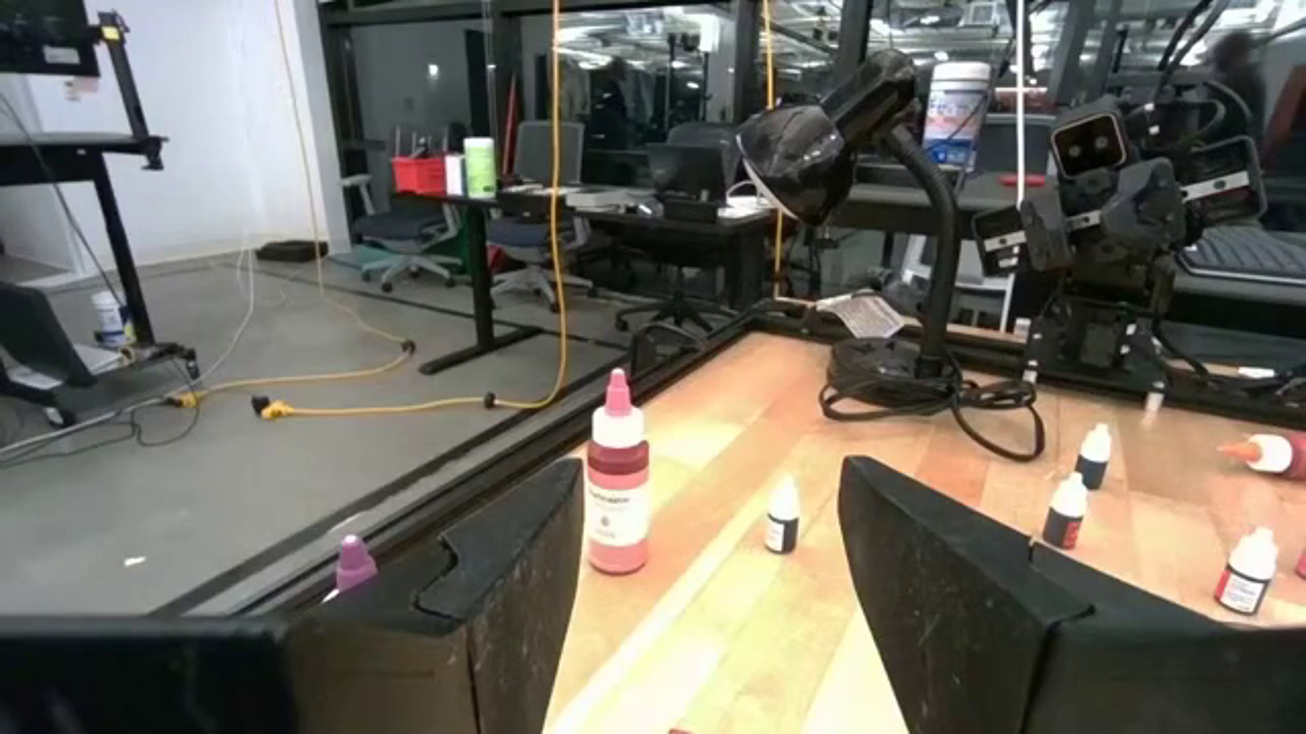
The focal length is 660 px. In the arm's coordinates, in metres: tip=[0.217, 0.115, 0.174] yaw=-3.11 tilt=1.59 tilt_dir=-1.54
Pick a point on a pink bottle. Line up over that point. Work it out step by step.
Pink bottle: pixel (617, 484)
Going straight down, the gripper lands: below the image
Gap right in the image ~ -0.028 m
Gap up in the image ~ 0.224 m
Image right, in the arm's axes = (cos(yaw), sin(yaw)) = (cos(-3.11), sin(-3.11)) = (-1.000, -0.032)
Image up, in the arm's axes = (-sin(yaw), cos(yaw)) = (0.032, -1.000)
Move = gap right * image right + gap up * image up = -0.028 * (-1.000, -0.032) + 0.224 * (0.032, -1.000) = (0.035, -0.223) m
Target = tip + move = (0.217, 0.115) + (0.035, -0.223) = (0.252, -0.108) m
Distance to move = sqrt(0.035**2 + (-0.223)**2) = 0.226 m
Already lined up (within 0.02 m)? 0.226 >= 0.02, so no
